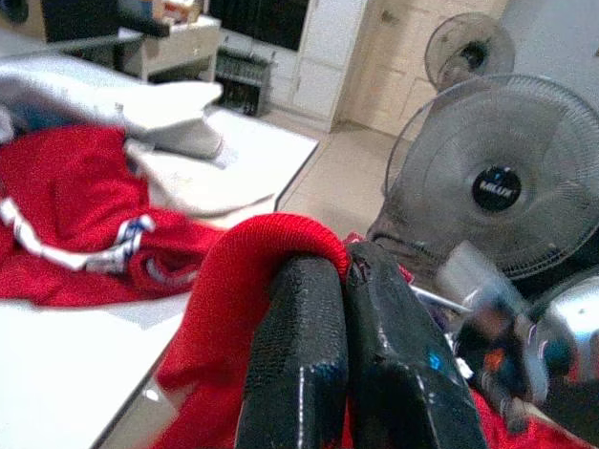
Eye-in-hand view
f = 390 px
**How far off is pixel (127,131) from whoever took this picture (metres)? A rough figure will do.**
About 0.51 meters.

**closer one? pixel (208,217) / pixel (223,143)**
Pixel (208,217).

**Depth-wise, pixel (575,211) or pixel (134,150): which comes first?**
Pixel (134,150).

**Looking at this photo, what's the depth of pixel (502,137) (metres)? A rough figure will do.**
About 0.72 meters.

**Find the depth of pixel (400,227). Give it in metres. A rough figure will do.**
About 1.14 meters.

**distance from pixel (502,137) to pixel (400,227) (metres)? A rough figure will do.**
About 0.47 meters.

